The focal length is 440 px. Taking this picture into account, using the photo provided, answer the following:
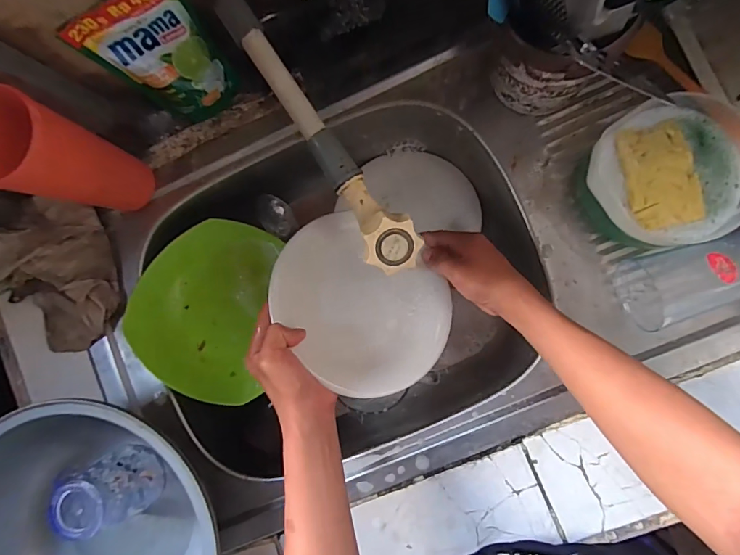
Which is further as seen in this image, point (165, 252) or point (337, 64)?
point (165, 252)

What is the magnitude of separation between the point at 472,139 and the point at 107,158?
41.8cm

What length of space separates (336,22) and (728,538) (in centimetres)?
55.9

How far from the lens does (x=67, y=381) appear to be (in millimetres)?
550

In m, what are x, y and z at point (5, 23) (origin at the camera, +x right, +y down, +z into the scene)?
(-0.306, -0.213, 0.374)

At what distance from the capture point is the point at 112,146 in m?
0.500

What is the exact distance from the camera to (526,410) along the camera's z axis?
471 mm

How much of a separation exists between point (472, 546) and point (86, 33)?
2.129 feet

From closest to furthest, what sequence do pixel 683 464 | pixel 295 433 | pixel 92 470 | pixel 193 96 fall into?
pixel 683 464 → pixel 295 433 → pixel 92 470 → pixel 193 96

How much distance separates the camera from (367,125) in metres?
0.584

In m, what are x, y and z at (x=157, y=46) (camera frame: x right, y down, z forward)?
(-0.218, -0.238, 0.457)

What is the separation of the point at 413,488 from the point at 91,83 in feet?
1.873

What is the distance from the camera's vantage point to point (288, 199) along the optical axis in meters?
0.613

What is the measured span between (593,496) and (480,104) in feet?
1.482

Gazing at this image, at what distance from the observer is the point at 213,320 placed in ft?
1.879

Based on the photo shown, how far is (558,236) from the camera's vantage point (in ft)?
1.597

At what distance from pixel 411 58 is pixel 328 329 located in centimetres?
34.0

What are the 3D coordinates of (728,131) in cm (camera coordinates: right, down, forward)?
(35.4, -14.4, 42.8)

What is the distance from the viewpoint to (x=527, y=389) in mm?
476

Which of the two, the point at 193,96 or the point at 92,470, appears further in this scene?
the point at 193,96

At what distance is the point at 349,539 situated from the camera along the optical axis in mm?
368

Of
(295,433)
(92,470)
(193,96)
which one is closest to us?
(295,433)
